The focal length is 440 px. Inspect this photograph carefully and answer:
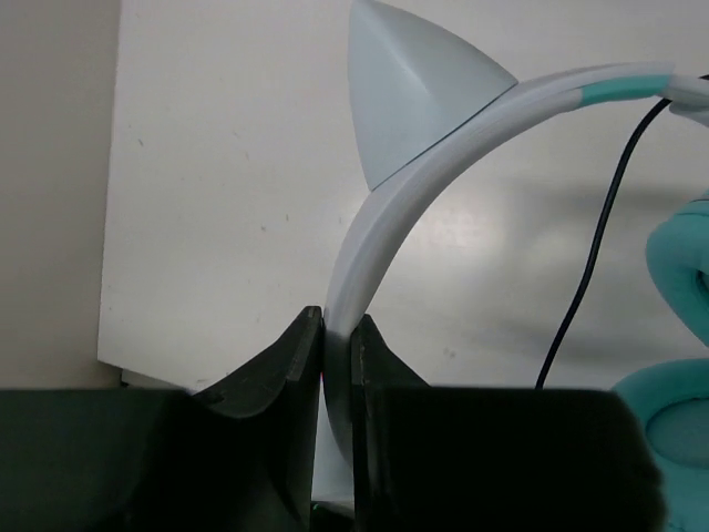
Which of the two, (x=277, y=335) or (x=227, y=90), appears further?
(x=227, y=90)

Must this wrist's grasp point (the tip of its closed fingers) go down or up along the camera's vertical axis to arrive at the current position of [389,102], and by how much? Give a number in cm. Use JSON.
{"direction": "up", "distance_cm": 6.3}

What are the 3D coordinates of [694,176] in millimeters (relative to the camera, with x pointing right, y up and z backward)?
(201, 55, -254)

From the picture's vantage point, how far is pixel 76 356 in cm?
46.6

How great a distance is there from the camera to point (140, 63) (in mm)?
455

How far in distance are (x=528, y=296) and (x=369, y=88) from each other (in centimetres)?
21.5

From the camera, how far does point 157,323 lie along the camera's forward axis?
1.445ft

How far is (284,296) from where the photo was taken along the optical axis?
1.231 ft

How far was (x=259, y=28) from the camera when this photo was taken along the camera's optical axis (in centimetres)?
38.9

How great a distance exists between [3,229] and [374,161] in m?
0.422

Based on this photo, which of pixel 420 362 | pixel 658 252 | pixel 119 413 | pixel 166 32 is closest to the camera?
pixel 119 413

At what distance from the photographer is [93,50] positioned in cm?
44.7

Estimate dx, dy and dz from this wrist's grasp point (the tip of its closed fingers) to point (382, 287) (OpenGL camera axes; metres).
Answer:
(0.028, 0.003, -0.188)

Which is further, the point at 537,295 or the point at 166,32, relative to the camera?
the point at 166,32

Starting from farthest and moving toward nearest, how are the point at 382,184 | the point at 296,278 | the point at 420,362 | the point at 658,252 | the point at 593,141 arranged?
the point at 296,278
the point at 420,362
the point at 593,141
the point at 658,252
the point at 382,184

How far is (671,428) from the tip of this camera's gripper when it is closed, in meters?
0.137

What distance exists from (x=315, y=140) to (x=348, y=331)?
0.886 ft

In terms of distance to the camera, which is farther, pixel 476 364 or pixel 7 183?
pixel 7 183

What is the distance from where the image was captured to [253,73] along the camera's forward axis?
391mm

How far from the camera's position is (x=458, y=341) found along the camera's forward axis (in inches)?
12.31

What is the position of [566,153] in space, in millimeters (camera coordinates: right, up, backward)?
(139, 76, -283)

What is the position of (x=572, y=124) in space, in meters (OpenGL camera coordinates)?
(0.142, 0.095, -0.282)

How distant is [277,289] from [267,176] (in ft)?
0.328

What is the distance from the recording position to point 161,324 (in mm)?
438

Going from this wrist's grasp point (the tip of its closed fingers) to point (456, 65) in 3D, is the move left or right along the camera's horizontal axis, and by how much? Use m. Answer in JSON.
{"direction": "right", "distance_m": 0.033}

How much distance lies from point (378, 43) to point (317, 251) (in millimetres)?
249

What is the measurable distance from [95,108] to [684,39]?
0.511 meters
